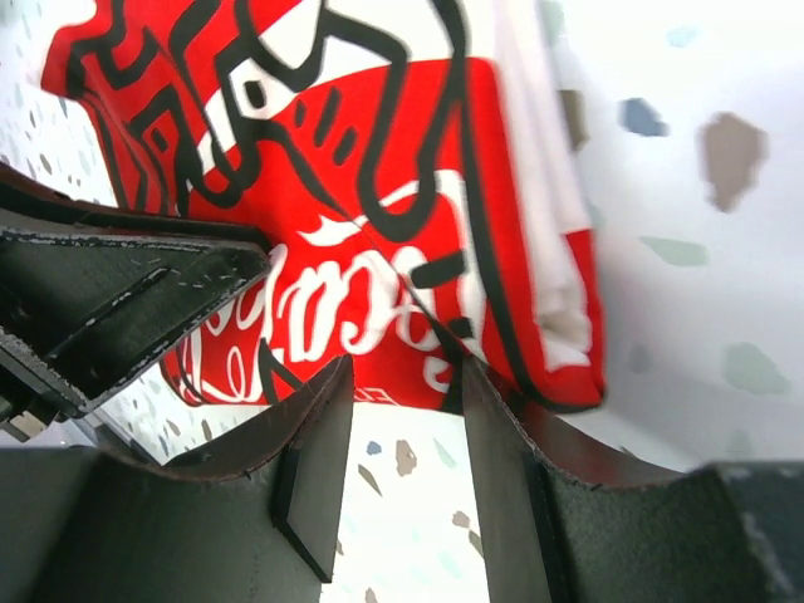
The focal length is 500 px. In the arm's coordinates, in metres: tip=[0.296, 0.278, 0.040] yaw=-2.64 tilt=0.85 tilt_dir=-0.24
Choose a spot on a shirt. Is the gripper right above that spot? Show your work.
Shirt: pixel (366, 189)
Spot straight below the gripper: (423, 360)
Gap right in the picture ≈ -0.020 m
Gap up in the picture ≈ 0.052 m
Picture right, in the arm's axes = (cos(yaw), sin(yaw)) = (cos(-2.64), sin(-2.64)) = (-0.877, -0.481)
Picture up, in the arm's axes = (-sin(yaw), cos(yaw)) = (0.481, -0.877)
Move = gap right * picture right + gap up * picture up = -0.020 * (-0.877, -0.481) + 0.052 * (0.481, -0.877) = (0.043, -0.036) m
Goal = tip + move = (0.296, 0.278) + (0.043, -0.036) = (0.339, 0.242) m
Distance to move = sqrt(0.043^2 + (-0.036)^2) = 0.056 m
Lined up (within 0.02 m)? 0.056 >= 0.02, so no
